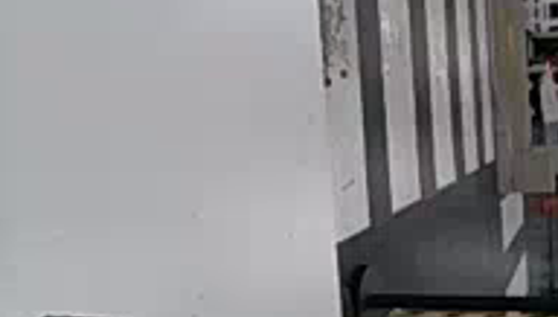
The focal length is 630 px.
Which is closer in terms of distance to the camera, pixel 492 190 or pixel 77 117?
pixel 77 117

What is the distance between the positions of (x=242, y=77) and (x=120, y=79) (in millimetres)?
124

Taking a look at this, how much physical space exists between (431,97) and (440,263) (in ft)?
3.453

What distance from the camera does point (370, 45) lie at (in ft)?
9.572

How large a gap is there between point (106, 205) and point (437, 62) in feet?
12.996

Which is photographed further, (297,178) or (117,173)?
(297,178)

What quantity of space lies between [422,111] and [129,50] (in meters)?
3.457

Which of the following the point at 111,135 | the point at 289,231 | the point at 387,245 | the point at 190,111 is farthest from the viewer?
the point at 387,245

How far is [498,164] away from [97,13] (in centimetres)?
631.8

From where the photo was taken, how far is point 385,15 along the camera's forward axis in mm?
3144

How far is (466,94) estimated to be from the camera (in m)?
4.876

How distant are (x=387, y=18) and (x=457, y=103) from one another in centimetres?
162.2

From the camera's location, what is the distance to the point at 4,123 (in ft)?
0.925

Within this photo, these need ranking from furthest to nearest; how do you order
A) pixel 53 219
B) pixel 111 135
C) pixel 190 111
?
pixel 190 111 → pixel 111 135 → pixel 53 219

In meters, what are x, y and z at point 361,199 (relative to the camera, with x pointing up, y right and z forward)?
(-0.177, 0.366, 2.733)

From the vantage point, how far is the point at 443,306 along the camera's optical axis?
2.533 m

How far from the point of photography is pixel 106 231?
33.1cm

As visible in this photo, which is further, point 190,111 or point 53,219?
point 190,111

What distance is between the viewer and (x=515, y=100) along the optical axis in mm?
6973

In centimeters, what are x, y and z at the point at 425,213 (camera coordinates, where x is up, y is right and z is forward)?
(-32.8, 87.7, 368.3)

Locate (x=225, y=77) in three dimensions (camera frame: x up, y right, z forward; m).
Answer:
(0.055, -0.035, 0.437)

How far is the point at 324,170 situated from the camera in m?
0.572

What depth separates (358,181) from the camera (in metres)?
2.716
